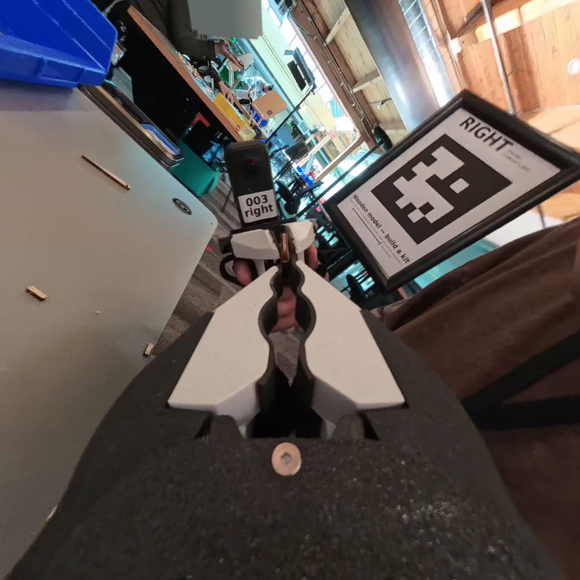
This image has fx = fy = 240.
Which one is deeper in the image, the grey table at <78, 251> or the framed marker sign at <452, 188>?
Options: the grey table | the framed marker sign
the framed marker sign
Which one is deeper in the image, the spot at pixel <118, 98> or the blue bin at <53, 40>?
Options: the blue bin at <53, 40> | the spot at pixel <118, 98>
the spot at pixel <118, 98>
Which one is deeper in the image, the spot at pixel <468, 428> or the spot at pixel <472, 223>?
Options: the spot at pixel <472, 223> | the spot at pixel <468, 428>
the spot at pixel <472, 223>
